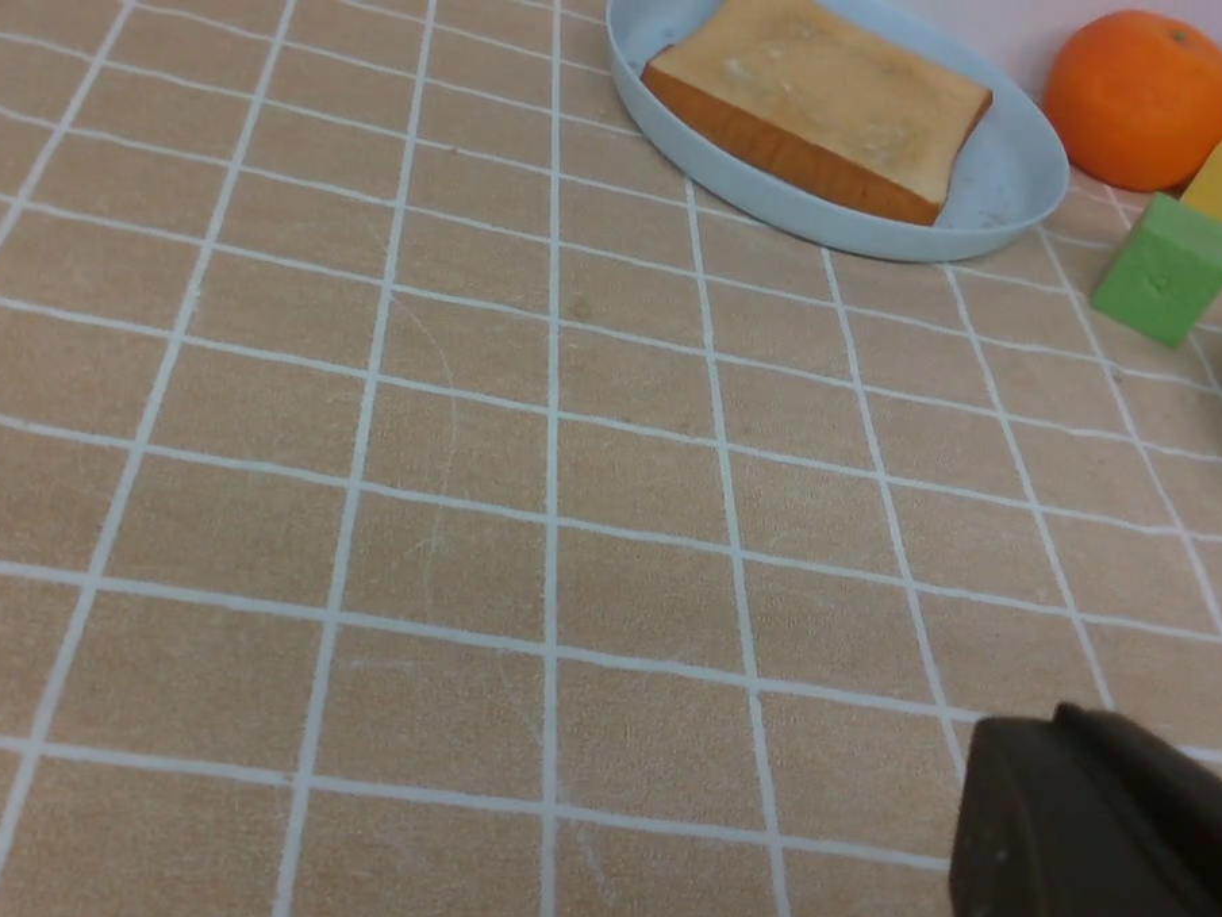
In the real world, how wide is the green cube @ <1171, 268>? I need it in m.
0.038 meters
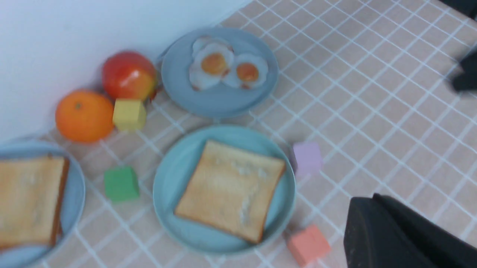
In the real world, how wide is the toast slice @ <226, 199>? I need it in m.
0.108 meters
